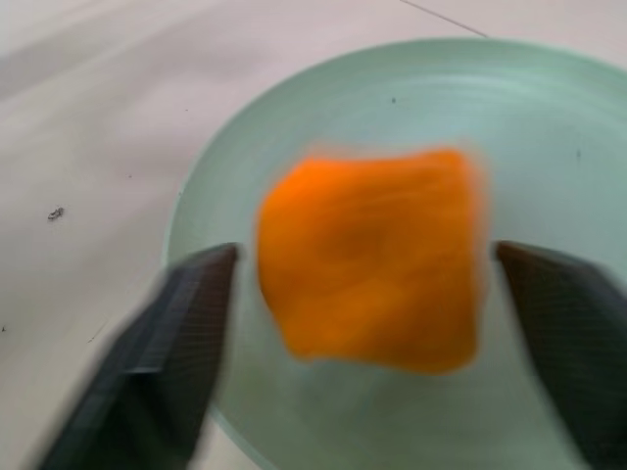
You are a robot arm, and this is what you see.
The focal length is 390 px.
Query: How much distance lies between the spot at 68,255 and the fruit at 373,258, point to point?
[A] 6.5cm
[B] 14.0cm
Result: [B]
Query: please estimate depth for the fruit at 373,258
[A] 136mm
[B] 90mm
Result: [B]
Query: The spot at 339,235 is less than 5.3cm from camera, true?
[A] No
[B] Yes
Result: [A]
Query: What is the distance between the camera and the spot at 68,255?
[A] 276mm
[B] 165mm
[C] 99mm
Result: [B]
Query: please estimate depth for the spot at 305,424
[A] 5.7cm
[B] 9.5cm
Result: [B]
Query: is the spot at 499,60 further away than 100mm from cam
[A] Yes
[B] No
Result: [A]
